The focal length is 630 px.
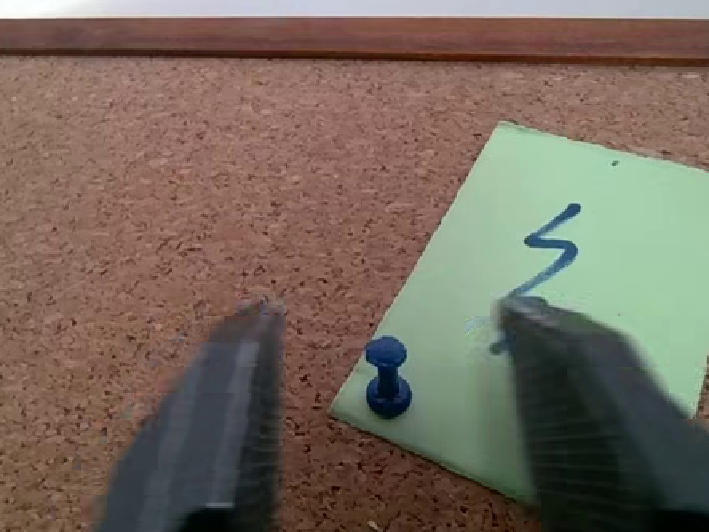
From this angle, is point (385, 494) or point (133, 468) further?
point (385, 494)

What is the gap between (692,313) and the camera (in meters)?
0.114

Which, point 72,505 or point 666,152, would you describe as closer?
point 72,505

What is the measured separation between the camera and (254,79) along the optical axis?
0.573 feet

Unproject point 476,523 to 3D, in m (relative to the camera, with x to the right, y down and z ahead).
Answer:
(0.018, 0.038, 0.093)

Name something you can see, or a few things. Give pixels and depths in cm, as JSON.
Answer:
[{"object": "blue pin", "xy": [385, 376], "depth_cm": 10.0}, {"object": "note", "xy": [631, 283], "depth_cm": 11.9}]

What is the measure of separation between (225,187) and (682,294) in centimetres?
9.6

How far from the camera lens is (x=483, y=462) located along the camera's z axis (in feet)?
0.323

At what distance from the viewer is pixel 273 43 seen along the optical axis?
18.2 centimetres

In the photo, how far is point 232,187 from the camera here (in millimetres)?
145

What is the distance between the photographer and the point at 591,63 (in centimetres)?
16.7

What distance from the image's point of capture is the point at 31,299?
0.415ft

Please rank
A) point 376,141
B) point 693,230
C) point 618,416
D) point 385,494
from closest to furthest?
point 618,416 < point 385,494 < point 693,230 < point 376,141

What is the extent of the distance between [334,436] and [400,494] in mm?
14

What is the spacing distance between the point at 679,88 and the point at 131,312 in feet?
0.447

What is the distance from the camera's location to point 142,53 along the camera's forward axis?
0.615 feet

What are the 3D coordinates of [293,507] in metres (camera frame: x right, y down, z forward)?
(-0.009, 0.037, 0.096)

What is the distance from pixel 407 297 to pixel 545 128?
0.059m
